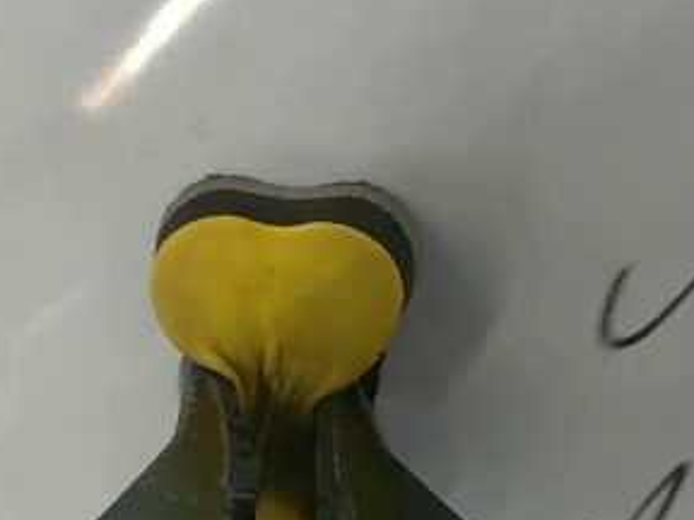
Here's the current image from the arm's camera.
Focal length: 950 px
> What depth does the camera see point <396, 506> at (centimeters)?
Roughly 9.3 centimeters from the viewpoint.
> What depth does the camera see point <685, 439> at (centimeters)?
Roughly 16.0 centimeters from the viewpoint.
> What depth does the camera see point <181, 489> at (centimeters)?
Roughly 9.2 centimeters from the viewpoint.
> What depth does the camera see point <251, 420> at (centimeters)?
Roughly 12.8 centimeters from the viewpoint.
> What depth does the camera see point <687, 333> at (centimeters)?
Roughly 15.1 centimeters from the viewpoint.
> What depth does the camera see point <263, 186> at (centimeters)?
Roughly 13.8 centimeters from the viewpoint.
